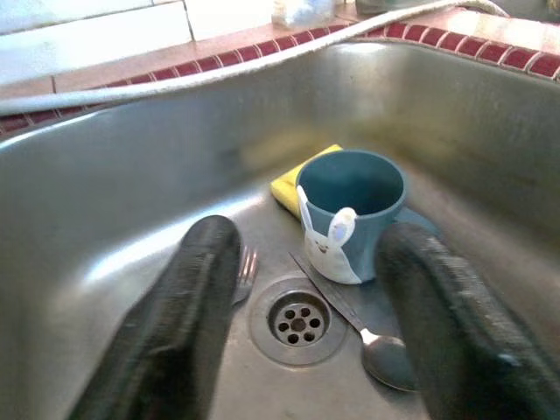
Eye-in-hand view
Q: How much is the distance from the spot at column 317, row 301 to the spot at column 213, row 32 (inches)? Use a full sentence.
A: The estimated distance from the spot at column 213, row 32 to the spot at column 317, row 301 is 11.1 inches.
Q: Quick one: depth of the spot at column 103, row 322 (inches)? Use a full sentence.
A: The distance between the lens and the spot at column 103, row 322 is 11.6 inches.
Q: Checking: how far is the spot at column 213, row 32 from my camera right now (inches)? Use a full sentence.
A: The distance from the camera to the spot at column 213, row 32 is 14.1 inches.
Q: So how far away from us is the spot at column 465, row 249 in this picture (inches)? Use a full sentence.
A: The image puts the spot at column 465, row 249 at a depth of 12.4 inches.
